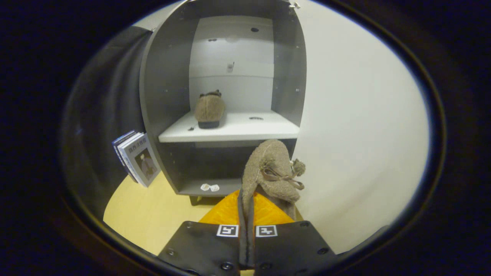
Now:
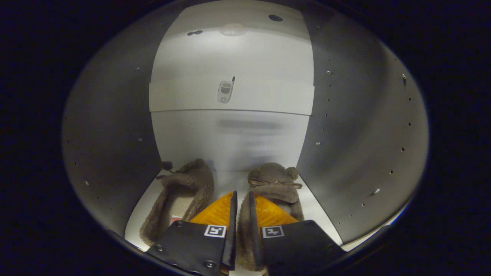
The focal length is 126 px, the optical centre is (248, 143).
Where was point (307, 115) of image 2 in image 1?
[272, 78]
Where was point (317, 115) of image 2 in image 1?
[276, 77]
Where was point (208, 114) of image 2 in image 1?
[221, 78]
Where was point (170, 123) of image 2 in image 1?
[199, 84]
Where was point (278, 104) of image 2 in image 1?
[256, 73]
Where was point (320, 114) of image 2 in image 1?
[279, 76]
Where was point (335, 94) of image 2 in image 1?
[283, 65]
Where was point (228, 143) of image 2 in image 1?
[231, 93]
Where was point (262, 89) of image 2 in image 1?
[248, 66]
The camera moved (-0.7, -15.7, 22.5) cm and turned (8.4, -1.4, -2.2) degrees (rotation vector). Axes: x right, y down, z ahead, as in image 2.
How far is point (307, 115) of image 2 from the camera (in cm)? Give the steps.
Same point in image 1: (272, 78)
Lens distortion: too large to triangulate
Estimated depth ≈ 24.9 cm
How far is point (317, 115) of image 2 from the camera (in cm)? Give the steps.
Same point in image 1: (276, 77)
Lens distortion: too large to triangulate
Estimated depth ≈ 22.1 cm
